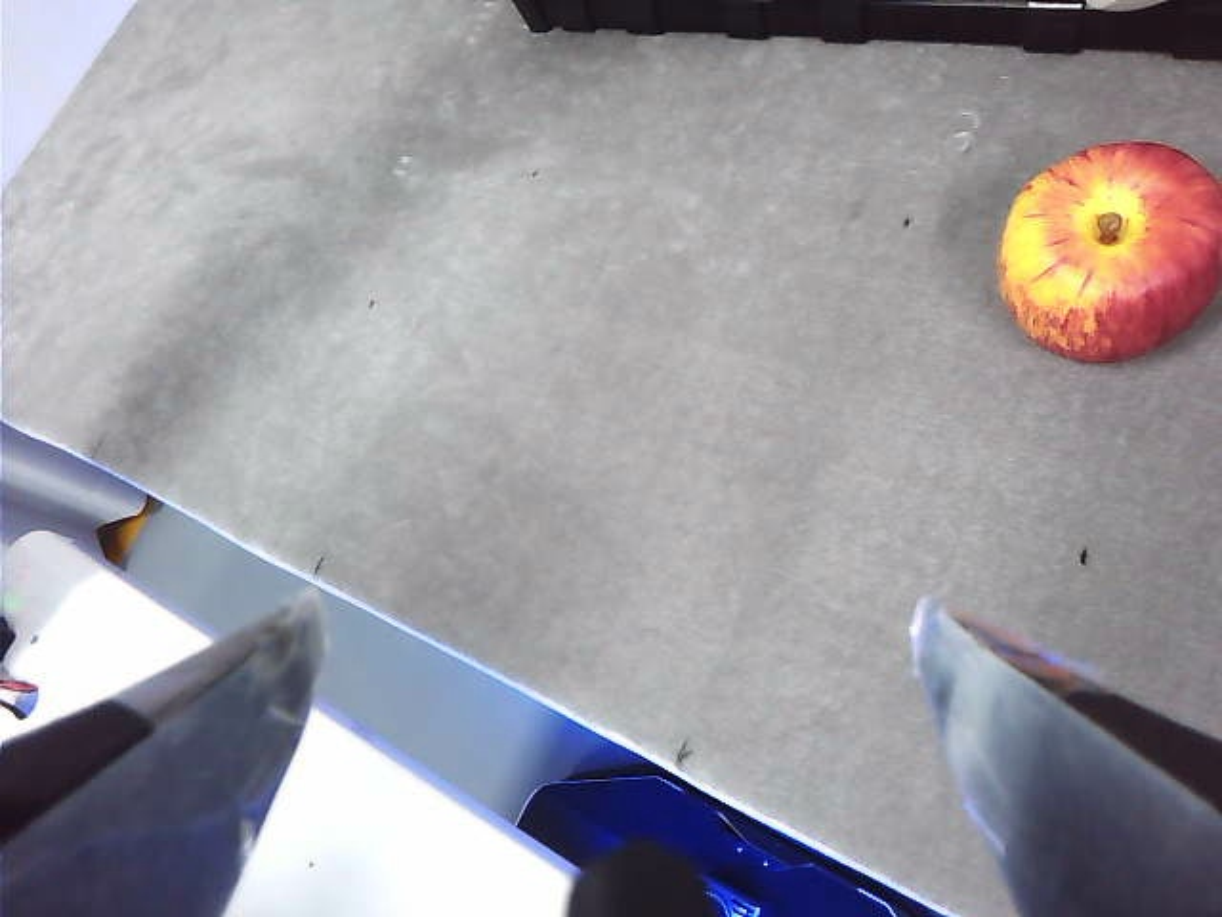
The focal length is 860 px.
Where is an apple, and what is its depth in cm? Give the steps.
Location: (1110, 258)
Endpoints: (1109, 144), (1109, 360)
Size in the image = 360 - 144 = 216 px
Actual size ≈ 7.3 cm
Depth = focal length * actual size / size in the image = 860 * 7.3 / 216 = 29.1 cm
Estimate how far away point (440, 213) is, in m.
0.52
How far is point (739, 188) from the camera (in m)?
0.43
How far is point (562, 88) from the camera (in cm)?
51.7
